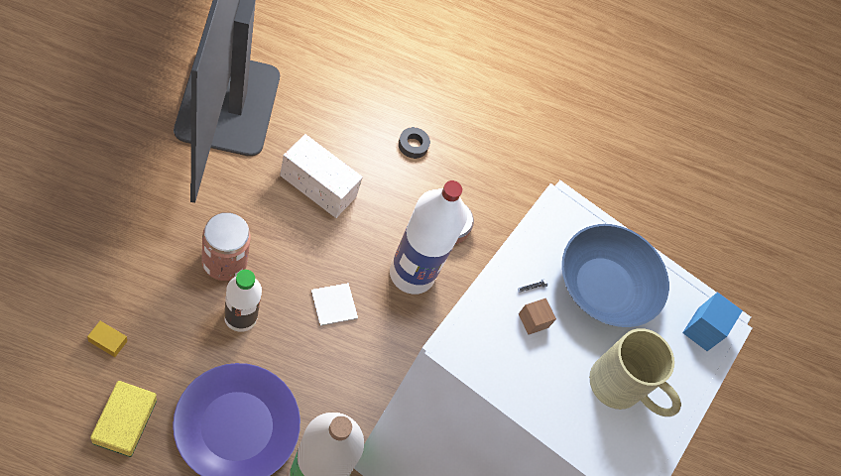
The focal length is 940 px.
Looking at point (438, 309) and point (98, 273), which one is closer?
point (98, 273)

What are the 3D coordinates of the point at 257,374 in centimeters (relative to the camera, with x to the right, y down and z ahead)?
(-27.4, 22.9, 158.4)

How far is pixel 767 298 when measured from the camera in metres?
1.903

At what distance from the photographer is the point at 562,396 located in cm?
110.9

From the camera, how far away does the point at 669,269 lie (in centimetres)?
122.7

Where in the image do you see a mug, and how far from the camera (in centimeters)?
[643,364], 112.5 centimeters

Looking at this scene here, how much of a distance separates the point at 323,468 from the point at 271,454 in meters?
0.246

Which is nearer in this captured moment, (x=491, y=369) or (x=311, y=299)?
(x=491, y=369)

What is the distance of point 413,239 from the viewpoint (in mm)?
1588

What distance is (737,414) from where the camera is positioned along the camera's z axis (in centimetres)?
176.7

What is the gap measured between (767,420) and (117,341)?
46.68 inches

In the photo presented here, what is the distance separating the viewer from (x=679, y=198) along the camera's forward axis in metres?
1.974

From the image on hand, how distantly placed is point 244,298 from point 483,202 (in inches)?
21.90

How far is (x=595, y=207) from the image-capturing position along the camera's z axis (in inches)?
49.03

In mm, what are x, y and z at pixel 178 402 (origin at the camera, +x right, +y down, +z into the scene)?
(-400, 271, 1553)

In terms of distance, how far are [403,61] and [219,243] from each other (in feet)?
2.083

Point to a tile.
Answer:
[334, 304]

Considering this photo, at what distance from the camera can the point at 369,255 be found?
1.755 meters
